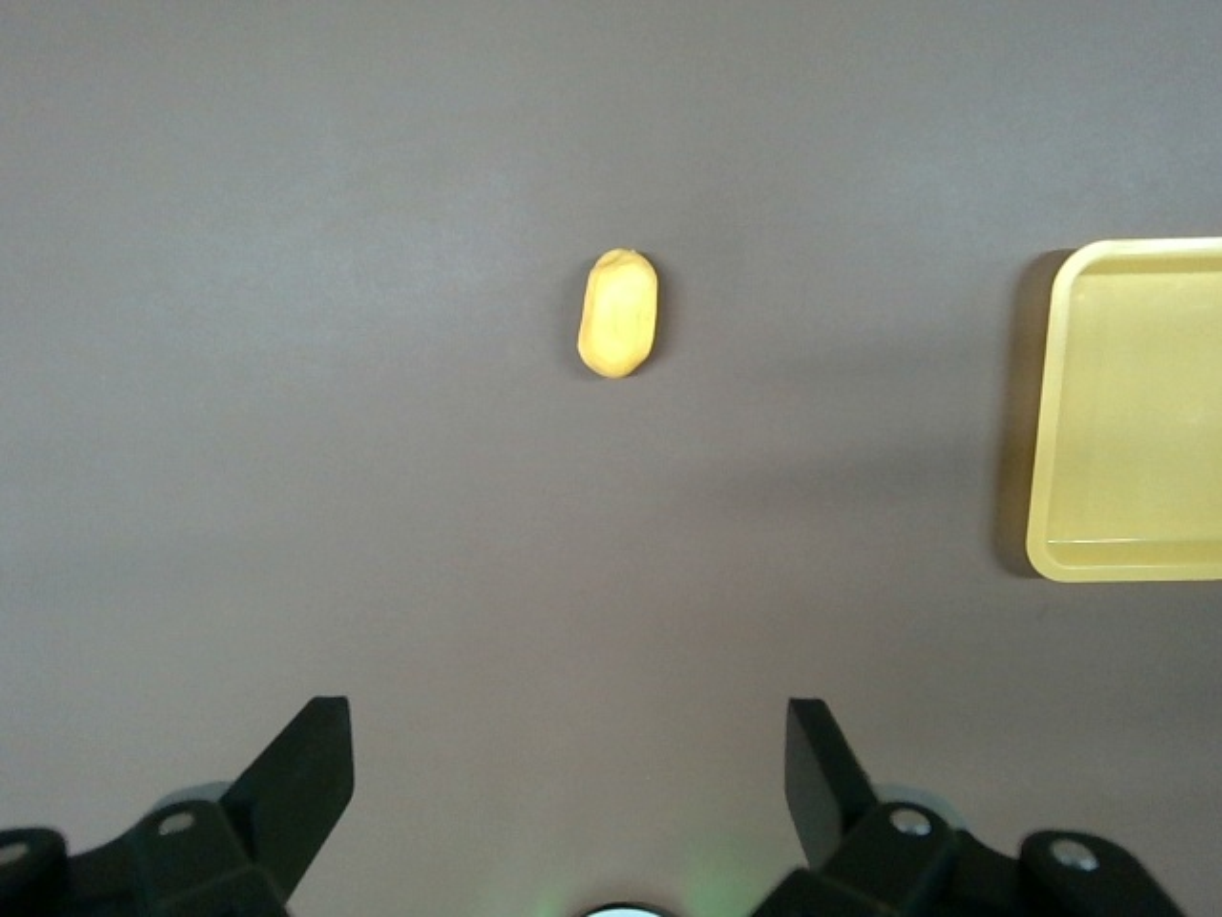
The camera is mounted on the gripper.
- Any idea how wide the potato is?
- 57 mm.
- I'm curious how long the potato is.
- 94 mm.
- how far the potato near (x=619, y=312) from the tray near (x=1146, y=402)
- 410 mm.
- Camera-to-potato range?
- 525 mm.
